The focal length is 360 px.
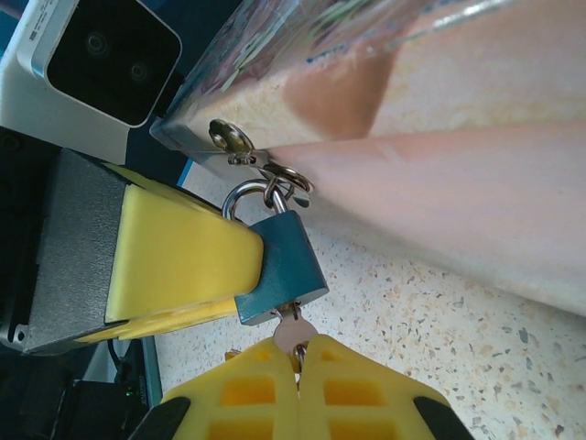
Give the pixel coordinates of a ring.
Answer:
(288,176)

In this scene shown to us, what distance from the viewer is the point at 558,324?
121mm

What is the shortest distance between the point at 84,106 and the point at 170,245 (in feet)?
0.272

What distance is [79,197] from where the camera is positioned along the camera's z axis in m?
0.098

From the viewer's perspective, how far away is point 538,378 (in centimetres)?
12.0

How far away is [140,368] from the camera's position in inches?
16.91

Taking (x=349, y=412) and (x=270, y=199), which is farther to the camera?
(x=270, y=199)

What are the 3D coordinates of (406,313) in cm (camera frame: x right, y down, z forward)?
(5.3, 4.3, 17.0)

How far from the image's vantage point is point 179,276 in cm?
8.8

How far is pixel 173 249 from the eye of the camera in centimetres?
8.8

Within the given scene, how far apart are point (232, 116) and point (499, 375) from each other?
129 mm

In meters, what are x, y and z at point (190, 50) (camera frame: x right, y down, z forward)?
(-0.172, -0.287, 0.591)

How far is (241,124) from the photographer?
0.092 m

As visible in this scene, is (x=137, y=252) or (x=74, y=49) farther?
(x=74, y=49)

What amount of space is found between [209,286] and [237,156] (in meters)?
0.040

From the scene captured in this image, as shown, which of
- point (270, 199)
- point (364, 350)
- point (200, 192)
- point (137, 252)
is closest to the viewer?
point (137, 252)

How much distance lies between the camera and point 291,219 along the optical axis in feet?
0.318
